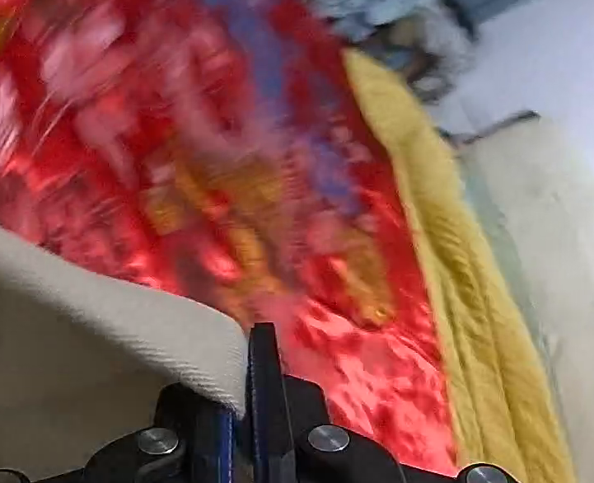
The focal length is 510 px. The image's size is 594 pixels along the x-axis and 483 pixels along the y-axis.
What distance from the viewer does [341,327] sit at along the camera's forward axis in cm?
61.9

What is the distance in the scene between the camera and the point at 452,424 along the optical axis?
32.40 inches

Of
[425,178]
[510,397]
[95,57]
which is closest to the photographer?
[95,57]

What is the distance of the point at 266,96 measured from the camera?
0.698m

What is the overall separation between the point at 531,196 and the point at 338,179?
943 mm

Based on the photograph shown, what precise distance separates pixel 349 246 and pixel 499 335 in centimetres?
49.9

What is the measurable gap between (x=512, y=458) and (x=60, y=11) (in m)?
1.041

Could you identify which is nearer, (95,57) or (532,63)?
(95,57)

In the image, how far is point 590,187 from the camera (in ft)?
4.588

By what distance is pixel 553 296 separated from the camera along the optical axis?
1.269 meters

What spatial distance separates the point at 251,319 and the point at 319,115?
1.783 feet

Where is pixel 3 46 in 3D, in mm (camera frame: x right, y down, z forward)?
(-202, -135, 289)

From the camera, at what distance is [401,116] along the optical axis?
144.7 centimetres

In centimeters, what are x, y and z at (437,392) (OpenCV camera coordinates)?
(23.9, 25.5, 80.4)

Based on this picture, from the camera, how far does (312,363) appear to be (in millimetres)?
526

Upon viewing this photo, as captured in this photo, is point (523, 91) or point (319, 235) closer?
point (319, 235)

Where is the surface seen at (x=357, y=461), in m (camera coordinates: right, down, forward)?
(0.010, 0.034, 0.073)

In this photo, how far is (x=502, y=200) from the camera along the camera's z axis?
152.5 cm

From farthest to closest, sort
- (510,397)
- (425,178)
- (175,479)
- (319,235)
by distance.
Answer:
1. (425,178)
2. (510,397)
3. (319,235)
4. (175,479)

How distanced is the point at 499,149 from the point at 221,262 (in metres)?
1.474

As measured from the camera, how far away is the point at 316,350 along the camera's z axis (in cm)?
54.4

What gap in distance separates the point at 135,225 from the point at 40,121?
0.103m

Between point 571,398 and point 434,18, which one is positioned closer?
point 571,398
